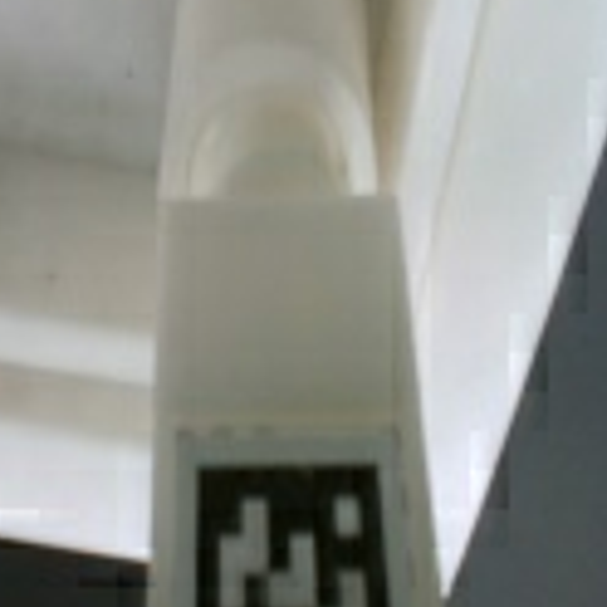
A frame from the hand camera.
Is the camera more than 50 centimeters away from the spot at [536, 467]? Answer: no
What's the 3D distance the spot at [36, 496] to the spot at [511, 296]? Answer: I get 8.9 centimeters.
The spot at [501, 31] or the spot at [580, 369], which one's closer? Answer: It's the spot at [501, 31].
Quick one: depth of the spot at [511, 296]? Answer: It's 13.0 centimeters away.
